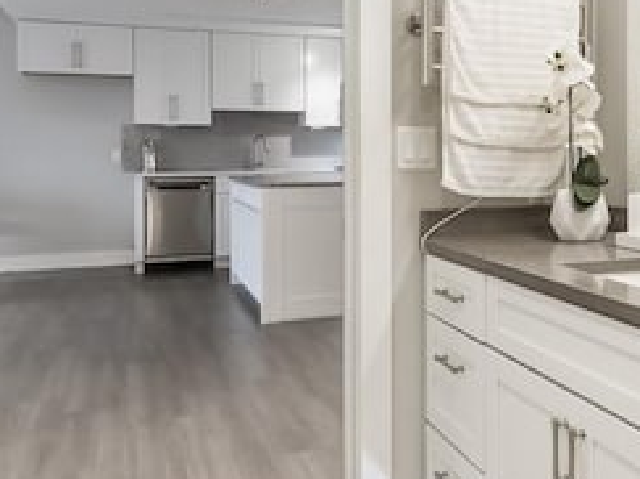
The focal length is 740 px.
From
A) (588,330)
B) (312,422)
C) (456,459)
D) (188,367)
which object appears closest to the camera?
(588,330)

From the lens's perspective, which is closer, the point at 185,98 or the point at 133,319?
the point at 133,319

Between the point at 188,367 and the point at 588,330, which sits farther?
the point at 188,367

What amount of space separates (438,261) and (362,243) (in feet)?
0.70

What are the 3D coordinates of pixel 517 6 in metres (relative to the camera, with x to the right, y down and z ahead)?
(0.55, -0.65, 1.93)

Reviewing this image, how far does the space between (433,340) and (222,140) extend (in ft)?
20.2

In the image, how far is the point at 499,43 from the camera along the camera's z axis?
1.92 m

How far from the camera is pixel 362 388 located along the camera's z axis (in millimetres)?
2082

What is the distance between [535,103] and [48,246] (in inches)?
250

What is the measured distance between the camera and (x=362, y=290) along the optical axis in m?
2.04

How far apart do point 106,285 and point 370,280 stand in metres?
4.97

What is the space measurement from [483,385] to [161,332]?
11.5 feet

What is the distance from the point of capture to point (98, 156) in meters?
7.58

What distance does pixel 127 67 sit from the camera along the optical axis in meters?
7.19

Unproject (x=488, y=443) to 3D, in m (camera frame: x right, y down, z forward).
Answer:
(0.39, 0.46, 1.70)

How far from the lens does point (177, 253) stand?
24.0 ft

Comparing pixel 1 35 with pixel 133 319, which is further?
pixel 1 35

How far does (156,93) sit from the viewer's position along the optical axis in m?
7.22

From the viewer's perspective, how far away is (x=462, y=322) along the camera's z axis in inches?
71.7

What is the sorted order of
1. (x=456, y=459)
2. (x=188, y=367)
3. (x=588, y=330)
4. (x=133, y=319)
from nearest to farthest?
(x=588, y=330)
(x=456, y=459)
(x=188, y=367)
(x=133, y=319)

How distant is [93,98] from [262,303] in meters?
3.56

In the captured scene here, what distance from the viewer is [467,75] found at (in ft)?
6.29

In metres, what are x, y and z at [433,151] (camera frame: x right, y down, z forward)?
(0.32, -0.25, 2.04)
